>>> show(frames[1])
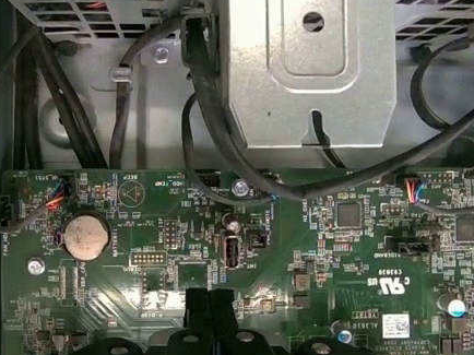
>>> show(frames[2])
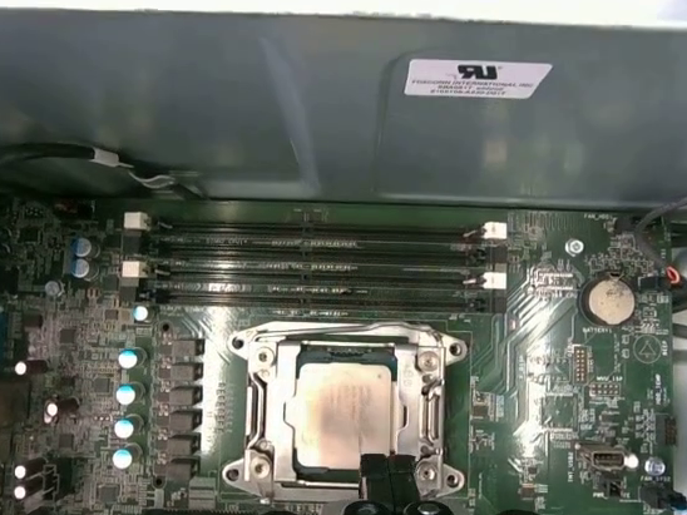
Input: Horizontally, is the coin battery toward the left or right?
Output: Right
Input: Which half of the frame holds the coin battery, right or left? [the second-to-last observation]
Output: Left
